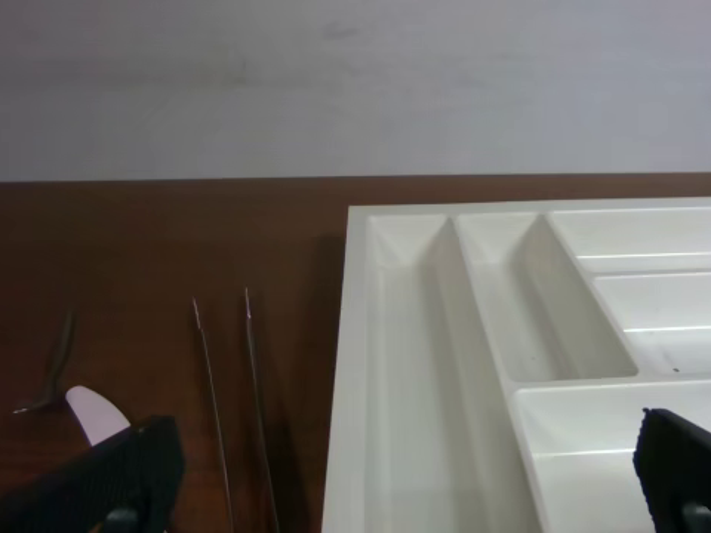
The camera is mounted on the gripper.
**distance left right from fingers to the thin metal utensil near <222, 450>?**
11.1 centimetres left

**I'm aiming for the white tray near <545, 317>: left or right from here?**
Right

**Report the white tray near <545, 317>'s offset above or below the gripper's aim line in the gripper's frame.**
12.8 centimetres down

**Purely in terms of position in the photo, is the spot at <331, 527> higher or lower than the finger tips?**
Lower

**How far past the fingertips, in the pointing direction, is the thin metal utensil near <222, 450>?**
Approx. 13.3 centimetres

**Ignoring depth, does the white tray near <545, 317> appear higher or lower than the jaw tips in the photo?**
Higher

